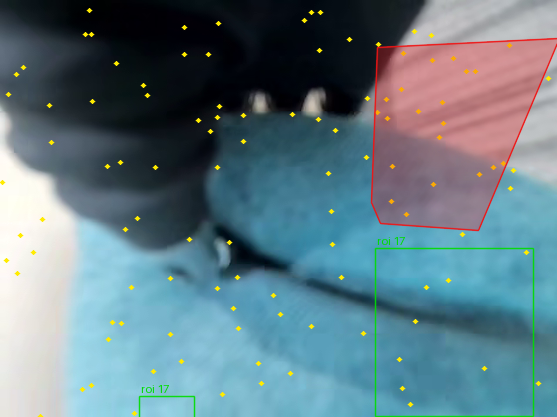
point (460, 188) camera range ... 3 in
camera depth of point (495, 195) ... 3 in
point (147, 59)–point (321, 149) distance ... 2 in
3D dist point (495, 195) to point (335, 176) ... 2 in
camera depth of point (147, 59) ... 2 in
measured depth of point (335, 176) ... 3 in
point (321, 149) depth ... 4 in
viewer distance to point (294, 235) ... 3 in
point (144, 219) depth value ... 3 in
